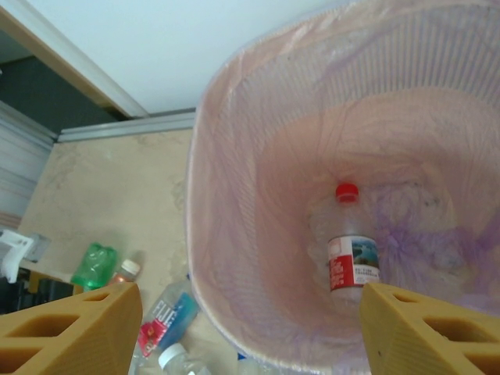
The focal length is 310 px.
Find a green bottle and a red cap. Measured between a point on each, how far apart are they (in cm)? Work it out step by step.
Green bottle: pixel (92, 275), depth ≈ 55.1 cm
Red cap: pixel (346, 193), depth ≈ 44.2 cm
Offset across the image ≈ 44.8 cm
Depth offset = 55.1 - 44.2 = 10.9 cm
Distance = √(offset across the image² + depth offset²) = √(44.8² + 10.9²) = 46.1 cm
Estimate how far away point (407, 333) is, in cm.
6.7
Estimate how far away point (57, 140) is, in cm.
89.3
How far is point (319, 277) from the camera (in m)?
0.435
